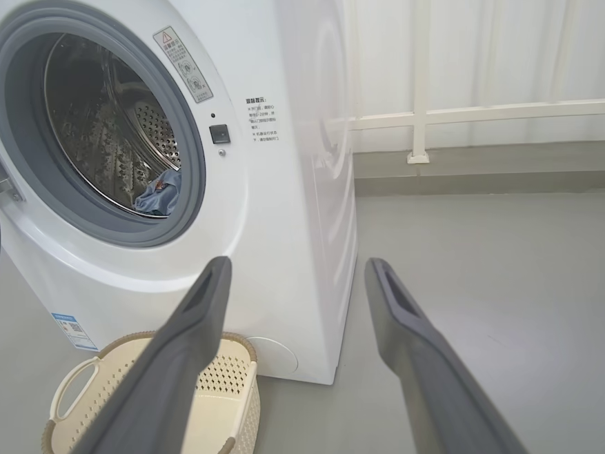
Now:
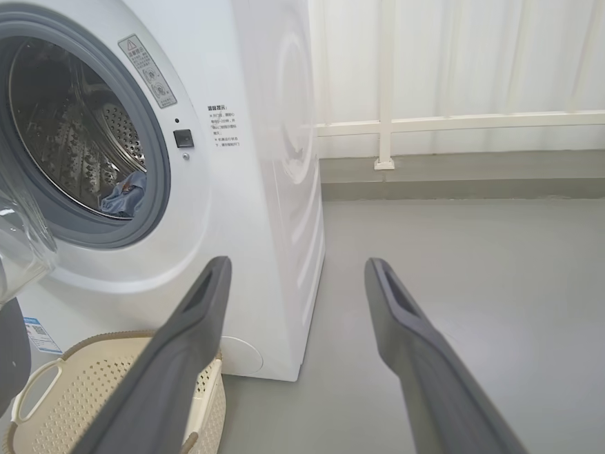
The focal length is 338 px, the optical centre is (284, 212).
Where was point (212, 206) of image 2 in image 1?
[248, 204]
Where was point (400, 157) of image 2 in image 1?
[435, 150]
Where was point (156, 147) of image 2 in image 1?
[191, 144]
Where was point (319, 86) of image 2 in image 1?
[349, 79]
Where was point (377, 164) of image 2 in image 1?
[410, 158]
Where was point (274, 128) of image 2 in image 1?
[313, 121]
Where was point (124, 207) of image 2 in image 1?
[157, 205]
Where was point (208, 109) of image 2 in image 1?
[246, 102]
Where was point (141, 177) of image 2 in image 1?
[173, 175]
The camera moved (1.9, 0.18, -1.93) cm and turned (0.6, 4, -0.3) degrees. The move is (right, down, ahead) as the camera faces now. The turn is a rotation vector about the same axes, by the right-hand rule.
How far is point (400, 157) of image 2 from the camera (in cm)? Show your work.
In image 1: (435, 150)
Lens distortion: small
Without the rotation = (435, 150) rotated by (-0.6, -4, 0.3) degrees = (408, 156)
Parallax in x = 408 - 400 = 8 px, too small to triangulate
Estimated depth ≈ 126.5 cm
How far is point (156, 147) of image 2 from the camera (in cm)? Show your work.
In image 1: (191, 144)
Lens distortion: small
Without the rotation = (191, 144) rotated by (-0.6, -4, 0.3) degrees = (166, 146)
Parallax in x = 166 - 156 = 10 px
Pixels from centre = 166 - 284 = -118 px
Depth = (focal length × move right - pixels from centre × move ahead) / parallax = (338 × 1.9 - (-118) × (-1.93)) / 10 = (642.2 - 227.74) / 10 = 414.46 / 10 = 41.4 cm
